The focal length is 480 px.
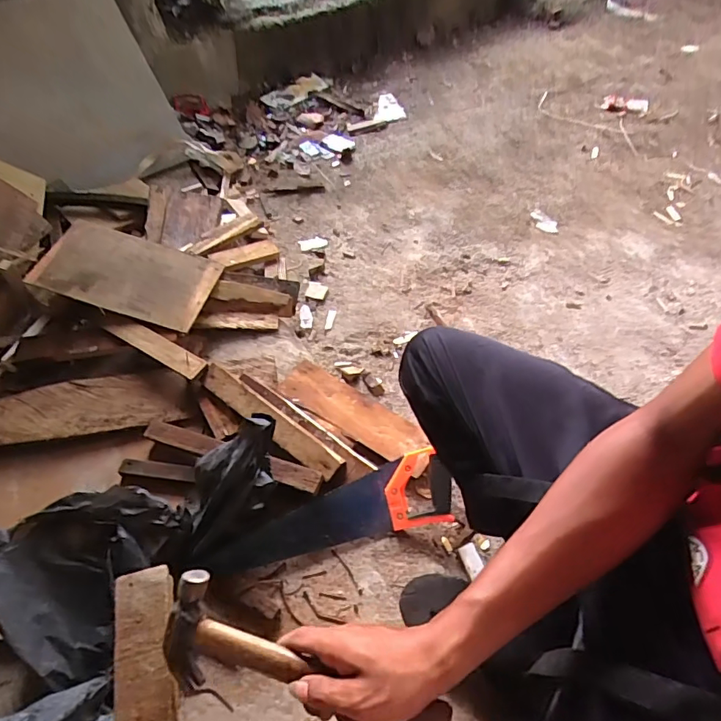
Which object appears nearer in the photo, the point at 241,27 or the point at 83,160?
the point at 83,160

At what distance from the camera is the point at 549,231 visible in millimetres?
1273

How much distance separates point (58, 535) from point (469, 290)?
93.4cm

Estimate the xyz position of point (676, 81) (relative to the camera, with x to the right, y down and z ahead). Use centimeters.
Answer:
(119.7, -105.6, 182.5)

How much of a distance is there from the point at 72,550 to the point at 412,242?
0.990m

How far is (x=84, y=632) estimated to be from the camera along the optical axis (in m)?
0.639

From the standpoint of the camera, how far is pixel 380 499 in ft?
2.598

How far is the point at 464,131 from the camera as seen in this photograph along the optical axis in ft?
5.363

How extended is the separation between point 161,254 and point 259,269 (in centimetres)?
23.2

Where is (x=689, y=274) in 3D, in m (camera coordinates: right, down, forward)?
(0.800, -0.210, 1.172)

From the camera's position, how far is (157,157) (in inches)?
54.37

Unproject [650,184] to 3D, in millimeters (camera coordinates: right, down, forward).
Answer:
(847, -513, 1409)

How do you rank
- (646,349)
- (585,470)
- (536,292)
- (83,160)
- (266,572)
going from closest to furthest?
(585,470)
(266,572)
(646,349)
(536,292)
(83,160)

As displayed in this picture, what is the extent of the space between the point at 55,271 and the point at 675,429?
3.512ft

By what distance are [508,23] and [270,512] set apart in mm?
2542

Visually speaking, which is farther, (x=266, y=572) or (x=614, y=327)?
(x=614, y=327)

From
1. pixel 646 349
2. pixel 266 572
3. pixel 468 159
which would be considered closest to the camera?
pixel 266 572

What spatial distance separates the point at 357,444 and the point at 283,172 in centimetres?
100.2

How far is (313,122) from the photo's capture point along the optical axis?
1664 millimetres

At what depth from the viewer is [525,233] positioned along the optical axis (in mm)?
1278

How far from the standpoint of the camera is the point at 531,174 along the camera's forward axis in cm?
148.1

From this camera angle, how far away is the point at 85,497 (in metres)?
0.670

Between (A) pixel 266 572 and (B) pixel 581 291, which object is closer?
(A) pixel 266 572
